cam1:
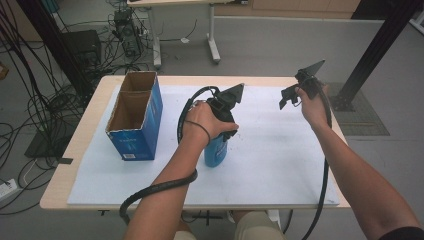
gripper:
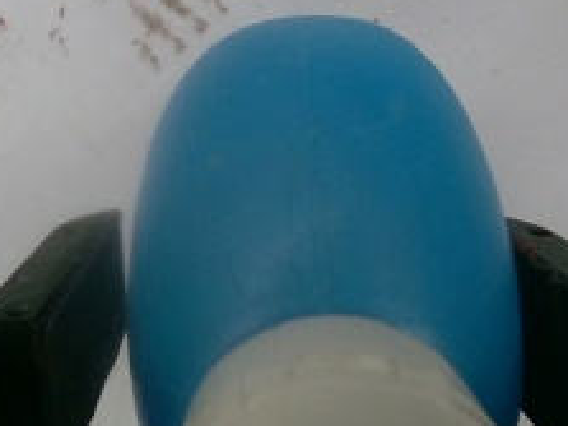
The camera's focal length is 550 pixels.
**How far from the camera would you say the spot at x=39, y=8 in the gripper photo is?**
22.1 centimetres

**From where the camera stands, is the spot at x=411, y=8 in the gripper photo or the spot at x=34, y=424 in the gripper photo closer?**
the spot at x=34, y=424 in the gripper photo

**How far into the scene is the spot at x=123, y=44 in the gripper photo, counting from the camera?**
22.6 centimetres

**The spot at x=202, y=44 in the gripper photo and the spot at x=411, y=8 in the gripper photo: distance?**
8.6 centimetres

